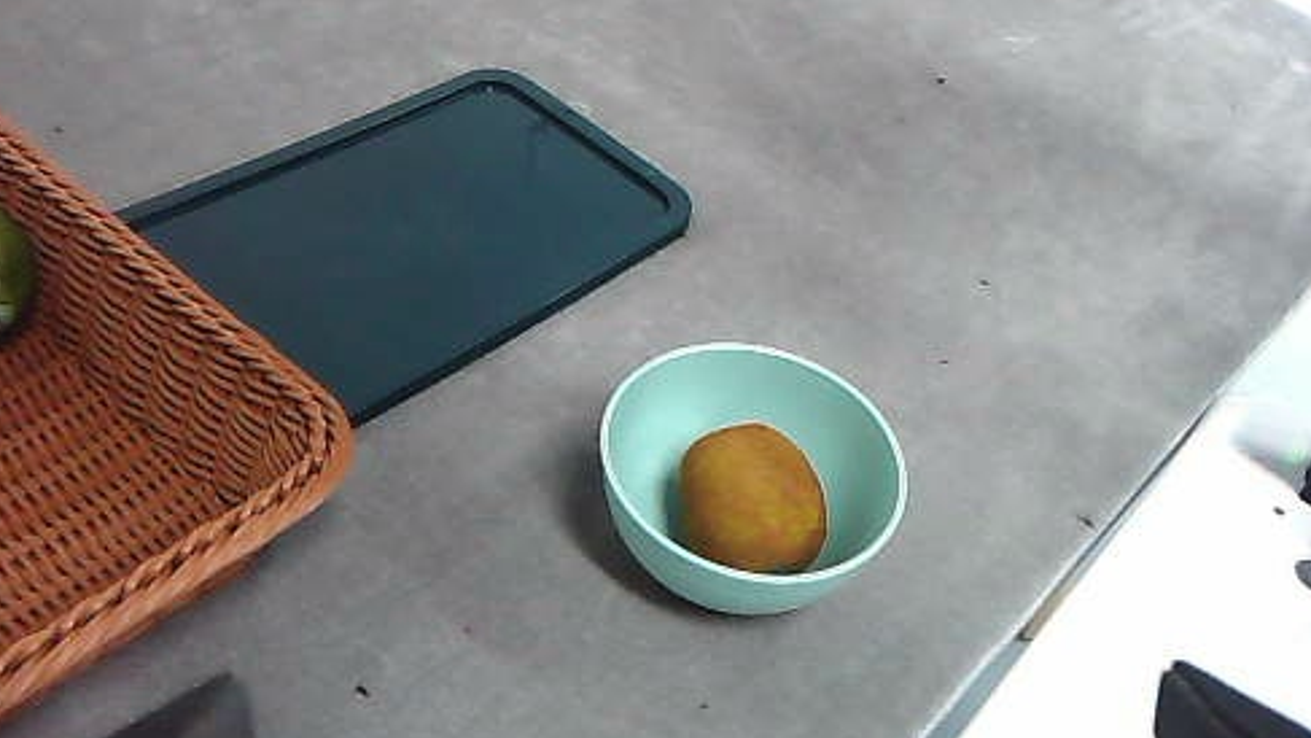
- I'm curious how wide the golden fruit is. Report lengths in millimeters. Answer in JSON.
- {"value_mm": 57}
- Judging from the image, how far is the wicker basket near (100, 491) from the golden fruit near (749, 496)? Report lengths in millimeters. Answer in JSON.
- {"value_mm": 240}
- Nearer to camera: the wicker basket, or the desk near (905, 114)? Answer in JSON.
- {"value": "wicker basket"}
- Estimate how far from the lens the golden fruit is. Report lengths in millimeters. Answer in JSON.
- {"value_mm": 464}
